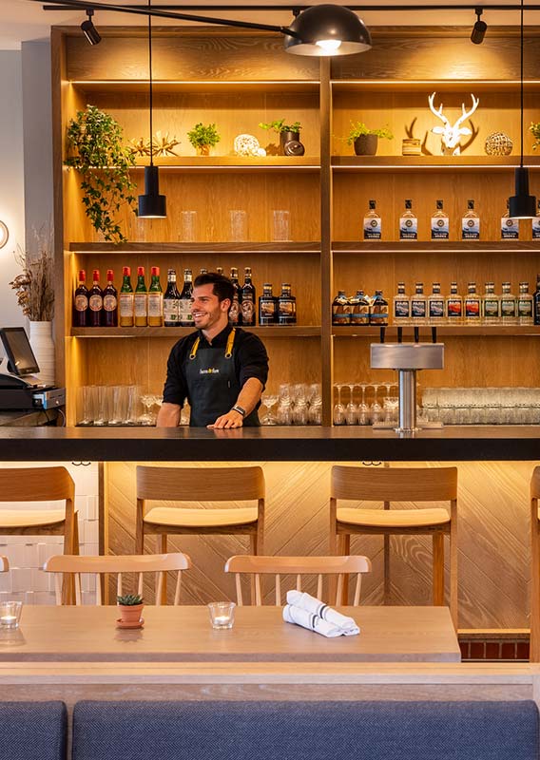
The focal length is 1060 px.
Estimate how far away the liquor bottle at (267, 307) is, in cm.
610.5
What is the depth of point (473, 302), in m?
6.105
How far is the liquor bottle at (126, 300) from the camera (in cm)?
612.9
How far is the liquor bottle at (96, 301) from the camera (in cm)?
610.9
